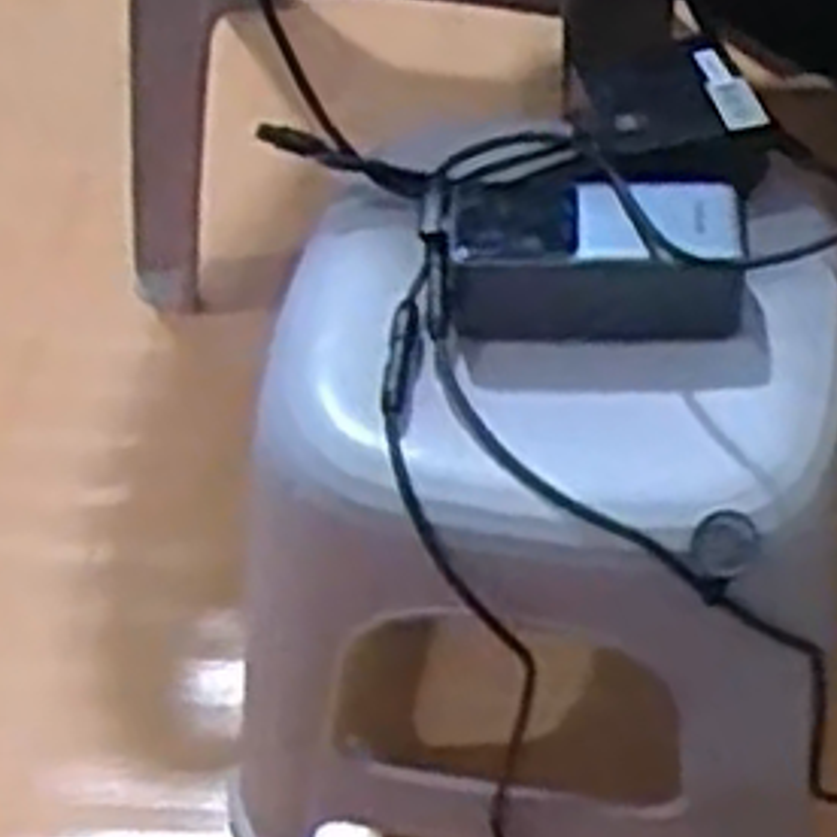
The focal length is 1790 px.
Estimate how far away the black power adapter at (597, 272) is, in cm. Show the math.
Edges: (450, 262), (738, 260)
Real span ≈ 12.9 cm
Span in the image = √((738 − 450)² + (262 − 260)²) = 288 px
Distance = focal length × real span ÷ span in the image = 1790 × 12.9 ÷ 288 = 80.2 cm
